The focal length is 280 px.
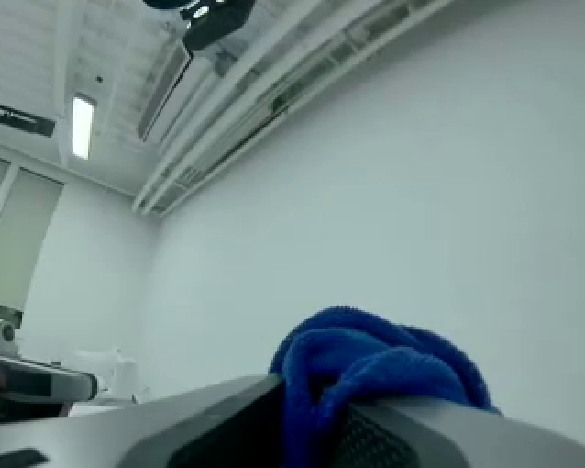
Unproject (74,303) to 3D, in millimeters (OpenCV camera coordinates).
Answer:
(-2955, 922, 3135)

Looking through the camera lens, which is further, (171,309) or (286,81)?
(171,309)

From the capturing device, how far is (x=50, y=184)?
3.28 m

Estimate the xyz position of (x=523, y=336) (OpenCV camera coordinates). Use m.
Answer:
(0.584, 0.257, 0.549)

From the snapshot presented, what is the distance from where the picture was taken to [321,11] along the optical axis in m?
1.41

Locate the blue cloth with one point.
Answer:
(365,347)

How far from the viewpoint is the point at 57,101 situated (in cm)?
200.2

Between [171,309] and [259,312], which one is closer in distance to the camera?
[259,312]

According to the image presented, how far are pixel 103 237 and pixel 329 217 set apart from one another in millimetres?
3731

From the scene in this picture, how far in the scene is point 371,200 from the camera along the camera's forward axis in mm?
1108

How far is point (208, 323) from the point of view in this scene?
6.134 feet

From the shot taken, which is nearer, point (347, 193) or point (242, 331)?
point (347, 193)

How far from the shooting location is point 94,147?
302.4cm

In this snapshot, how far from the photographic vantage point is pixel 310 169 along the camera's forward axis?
4.940 ft

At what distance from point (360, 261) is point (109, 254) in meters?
3.87

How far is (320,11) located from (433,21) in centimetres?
67.2

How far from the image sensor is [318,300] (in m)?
1.15

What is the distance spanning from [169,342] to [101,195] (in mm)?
2708
